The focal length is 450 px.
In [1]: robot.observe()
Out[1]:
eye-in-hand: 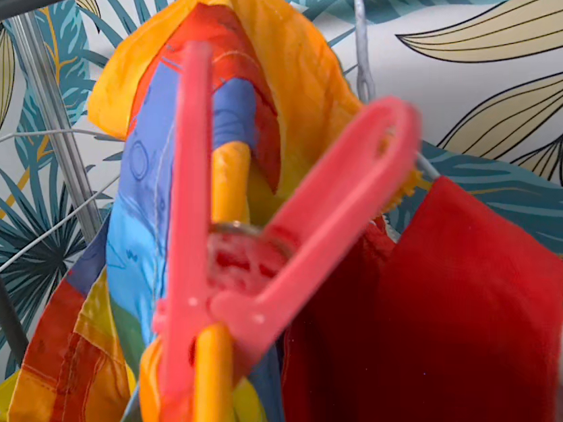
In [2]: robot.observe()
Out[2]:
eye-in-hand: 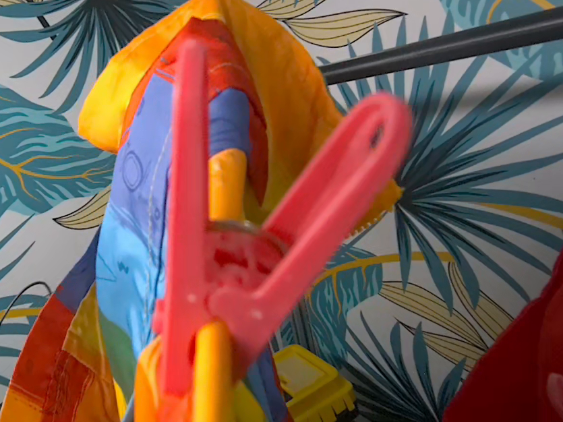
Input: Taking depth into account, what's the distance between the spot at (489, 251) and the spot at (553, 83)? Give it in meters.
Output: 0.24
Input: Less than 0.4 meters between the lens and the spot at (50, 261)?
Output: No
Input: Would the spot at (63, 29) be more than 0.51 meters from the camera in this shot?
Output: Yes
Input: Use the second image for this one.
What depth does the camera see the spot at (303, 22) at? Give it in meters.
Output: 0.85
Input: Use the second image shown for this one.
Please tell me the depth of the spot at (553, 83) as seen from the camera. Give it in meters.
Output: 0.62
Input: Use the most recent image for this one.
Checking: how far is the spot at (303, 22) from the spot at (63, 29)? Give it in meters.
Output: 0.44
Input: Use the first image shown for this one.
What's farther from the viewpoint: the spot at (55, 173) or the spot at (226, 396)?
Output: spot at (55, 173)
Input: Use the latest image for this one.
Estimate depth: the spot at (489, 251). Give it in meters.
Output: 0.76
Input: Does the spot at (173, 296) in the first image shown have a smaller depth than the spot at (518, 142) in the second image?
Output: Yes
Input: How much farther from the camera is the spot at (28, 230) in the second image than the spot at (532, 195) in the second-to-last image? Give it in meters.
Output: 0.17
